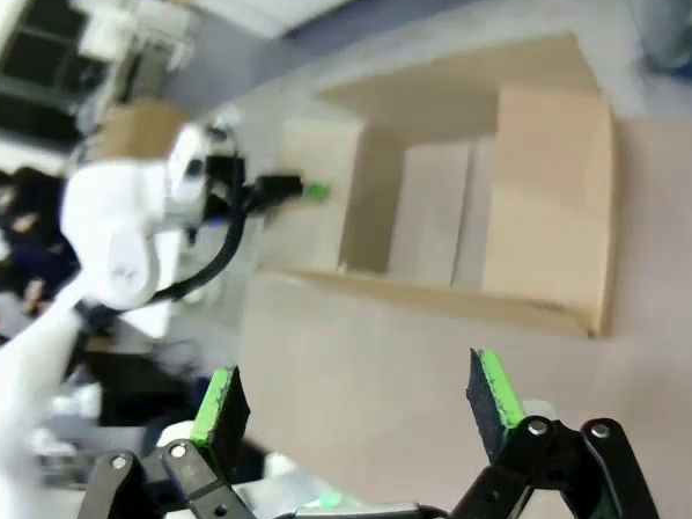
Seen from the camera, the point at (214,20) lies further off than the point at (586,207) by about 3.736 m.
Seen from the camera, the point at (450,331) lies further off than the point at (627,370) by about 0.173 m.
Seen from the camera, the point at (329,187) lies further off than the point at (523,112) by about 0.174 m.
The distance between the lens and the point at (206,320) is 2.767 m.
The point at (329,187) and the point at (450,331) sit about 0.264 m from each other.
